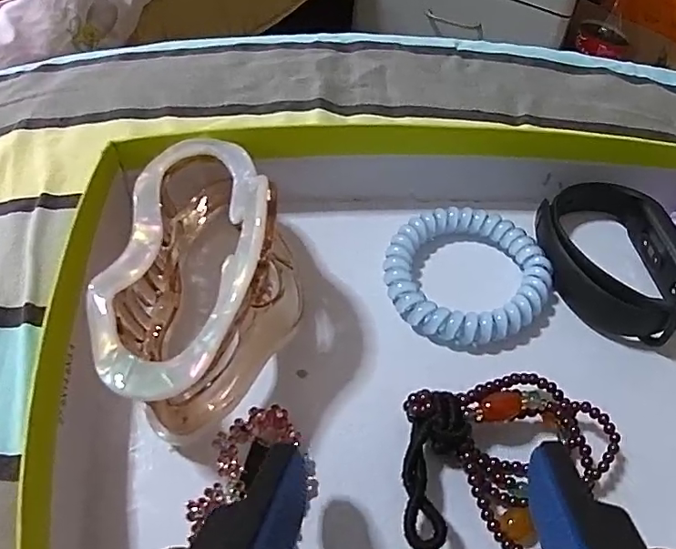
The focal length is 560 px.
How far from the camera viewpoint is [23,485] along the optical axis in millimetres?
105

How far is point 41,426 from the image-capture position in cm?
11.8

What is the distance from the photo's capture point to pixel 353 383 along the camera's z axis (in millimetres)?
156

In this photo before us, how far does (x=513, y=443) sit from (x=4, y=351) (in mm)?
161

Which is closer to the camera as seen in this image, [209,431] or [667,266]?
[209,431]

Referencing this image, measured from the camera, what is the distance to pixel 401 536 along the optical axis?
0.429 feet

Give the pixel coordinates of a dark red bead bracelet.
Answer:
(515, 451)

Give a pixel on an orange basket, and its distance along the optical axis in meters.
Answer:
(670, 14), 0.876 meters

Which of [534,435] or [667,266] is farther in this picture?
[667,266]

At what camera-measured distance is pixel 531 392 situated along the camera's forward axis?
146mm

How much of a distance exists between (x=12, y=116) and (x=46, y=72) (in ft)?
0.120

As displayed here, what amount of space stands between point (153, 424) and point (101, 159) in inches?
3.30

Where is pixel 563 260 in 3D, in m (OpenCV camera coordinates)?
(0.072, -0.005, 0.169)

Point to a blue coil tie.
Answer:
[469,278]

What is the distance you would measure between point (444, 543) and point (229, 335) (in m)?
0.075

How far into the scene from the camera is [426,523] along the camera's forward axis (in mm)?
131

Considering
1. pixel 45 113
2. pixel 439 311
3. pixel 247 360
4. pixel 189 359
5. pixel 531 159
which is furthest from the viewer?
pixel 45 113

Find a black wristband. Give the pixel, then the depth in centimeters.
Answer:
(624,259), 18.9 centimeters

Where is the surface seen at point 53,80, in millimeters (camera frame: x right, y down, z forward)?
(-149, -100, 251)

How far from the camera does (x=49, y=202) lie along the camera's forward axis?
19.8 centimetres

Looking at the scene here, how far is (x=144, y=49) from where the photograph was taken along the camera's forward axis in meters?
0.265
